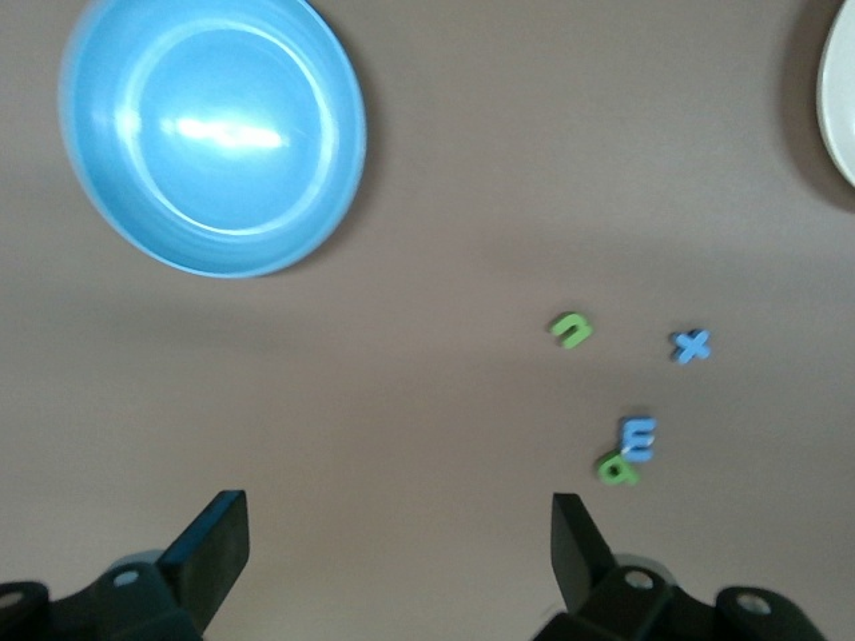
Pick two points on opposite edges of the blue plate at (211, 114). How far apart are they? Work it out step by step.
True size ≈ 20.1 cm
Edge pixels: (64, 138), (365, 138)
Size in the image = 365 − 64 = 301 px
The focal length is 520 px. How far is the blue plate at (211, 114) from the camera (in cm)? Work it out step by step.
Depth = focal length × true size ÷ size in the image = 520 × 20.1 ÷ 301 = 34.7 cm
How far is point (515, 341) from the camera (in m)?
0.403
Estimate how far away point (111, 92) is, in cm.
34.7
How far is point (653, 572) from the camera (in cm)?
10.7
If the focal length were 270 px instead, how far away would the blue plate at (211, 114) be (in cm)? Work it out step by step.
Depth = focal length × true size ÷ size in the image = 270 × 20.1 ÷ 301 = 18.0 cm
